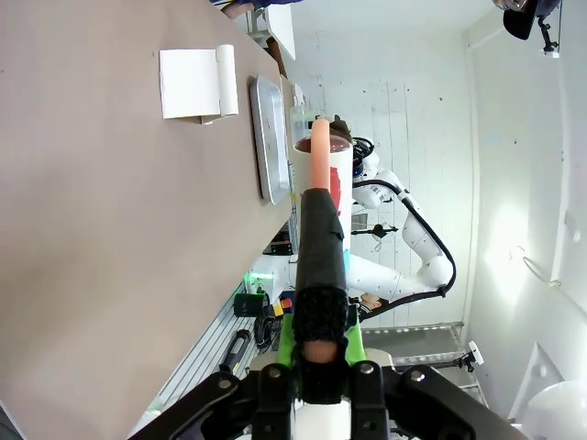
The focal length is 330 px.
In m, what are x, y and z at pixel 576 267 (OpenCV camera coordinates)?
(1.848, 0.197, 1.667)

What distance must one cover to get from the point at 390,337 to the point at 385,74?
131.98 inches

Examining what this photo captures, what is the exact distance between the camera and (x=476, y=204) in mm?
3606

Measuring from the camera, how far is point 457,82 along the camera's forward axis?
3.344m

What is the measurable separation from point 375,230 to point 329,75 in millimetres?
2116

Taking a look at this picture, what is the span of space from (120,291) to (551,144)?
2.709 metres

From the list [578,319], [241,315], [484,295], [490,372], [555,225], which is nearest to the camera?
[241,315]

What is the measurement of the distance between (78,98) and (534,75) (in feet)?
9.699

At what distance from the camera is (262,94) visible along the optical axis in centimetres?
91.5

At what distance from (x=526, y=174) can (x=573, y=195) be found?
2.430 feet

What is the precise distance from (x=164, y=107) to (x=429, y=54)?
12.875ft

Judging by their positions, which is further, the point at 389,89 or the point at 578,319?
the point at 389,89

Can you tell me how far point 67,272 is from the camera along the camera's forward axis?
247mm

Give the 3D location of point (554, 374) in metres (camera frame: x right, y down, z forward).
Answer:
(1.911, 1.029, 1.818)

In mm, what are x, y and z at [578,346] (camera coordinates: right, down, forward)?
(1854, 723, 1565)

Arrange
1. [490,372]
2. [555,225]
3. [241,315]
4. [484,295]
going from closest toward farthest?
1. [241,315]
2. [555,225]
3. [490,372]
4. [484,295]

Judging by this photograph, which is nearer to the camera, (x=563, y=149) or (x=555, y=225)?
(x=563, y=149)

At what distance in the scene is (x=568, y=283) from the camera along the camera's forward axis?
5.785ft

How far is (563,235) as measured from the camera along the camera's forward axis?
182.8 centimetres

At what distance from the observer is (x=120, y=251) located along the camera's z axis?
0.326m

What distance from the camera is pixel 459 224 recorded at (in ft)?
12.337

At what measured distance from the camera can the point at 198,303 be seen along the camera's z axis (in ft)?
1.656

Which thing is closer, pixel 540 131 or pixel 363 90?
pixel 540 131
